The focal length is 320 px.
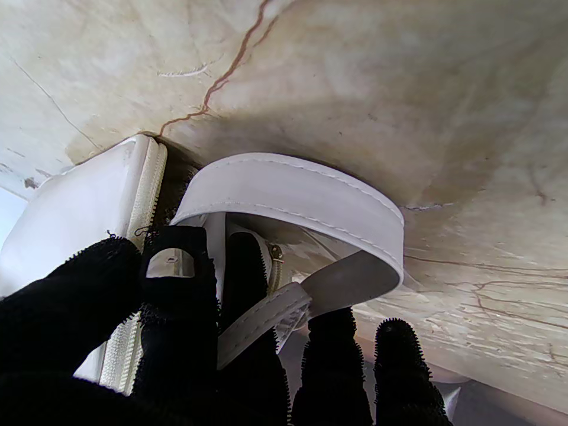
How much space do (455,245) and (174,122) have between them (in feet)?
0.368

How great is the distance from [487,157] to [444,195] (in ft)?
0.068

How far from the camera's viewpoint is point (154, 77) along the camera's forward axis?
0.098 m

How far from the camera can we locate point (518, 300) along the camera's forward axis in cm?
14.4

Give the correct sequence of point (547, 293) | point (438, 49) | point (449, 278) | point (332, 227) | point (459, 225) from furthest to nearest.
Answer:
1. point (449, 278)
2. point (547, 293)
3. point (459, 225)
4. point (332, 227)
5. point (438, 49)

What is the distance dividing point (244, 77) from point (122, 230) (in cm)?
7.0

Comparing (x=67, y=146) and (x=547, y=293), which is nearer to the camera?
(x=547, y=293)

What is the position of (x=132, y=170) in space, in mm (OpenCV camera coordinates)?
(-58, -16, 119)

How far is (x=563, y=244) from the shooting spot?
96 millimetres

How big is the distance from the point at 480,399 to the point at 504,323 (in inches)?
14.14

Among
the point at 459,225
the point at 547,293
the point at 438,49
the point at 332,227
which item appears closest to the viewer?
the point at 438,49

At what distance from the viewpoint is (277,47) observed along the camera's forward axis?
0.233ft

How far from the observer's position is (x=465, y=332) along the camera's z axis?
0.771 feet

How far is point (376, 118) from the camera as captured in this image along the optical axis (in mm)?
79

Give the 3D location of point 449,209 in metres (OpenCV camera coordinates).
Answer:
(0.050, -0.001, 0.102)

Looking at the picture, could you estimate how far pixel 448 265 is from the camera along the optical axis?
0.140 metres

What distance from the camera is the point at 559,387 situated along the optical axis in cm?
28.4

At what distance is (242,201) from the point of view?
3.30 inches

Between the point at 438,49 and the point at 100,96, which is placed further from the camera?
the point at 100,96

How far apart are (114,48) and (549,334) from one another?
226 mm

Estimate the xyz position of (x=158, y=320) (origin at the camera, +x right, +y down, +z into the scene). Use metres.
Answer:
(-0.029, 0.025, 0.073)

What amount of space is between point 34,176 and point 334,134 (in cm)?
42.0

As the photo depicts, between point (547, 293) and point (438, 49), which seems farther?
point (547, 293)
